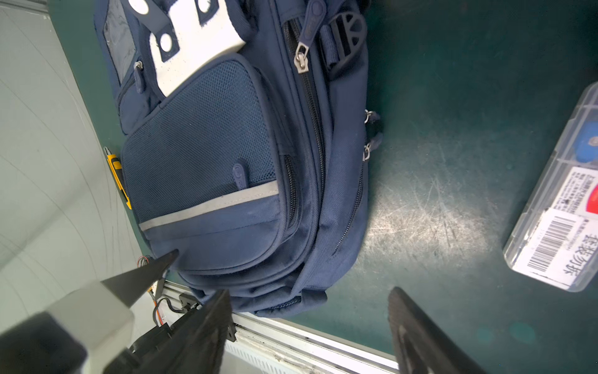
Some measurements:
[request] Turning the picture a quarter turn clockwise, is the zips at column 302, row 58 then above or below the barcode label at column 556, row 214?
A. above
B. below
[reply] A.
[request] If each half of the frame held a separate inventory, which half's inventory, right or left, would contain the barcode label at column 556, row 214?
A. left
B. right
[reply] B.
